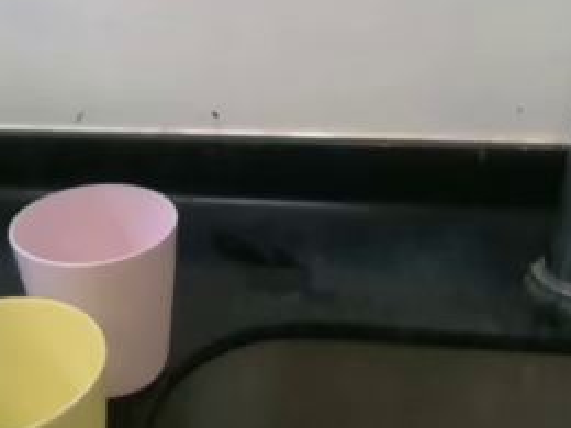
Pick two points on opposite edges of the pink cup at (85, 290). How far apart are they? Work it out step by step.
Actual size ≈ 6.4 cm
Endpoints: (27, 290), (172, 290)
Size in pixels = 172 − 27 = 145 px
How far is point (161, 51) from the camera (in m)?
0.493
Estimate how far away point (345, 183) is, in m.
0.496
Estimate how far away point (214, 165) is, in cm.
50.8
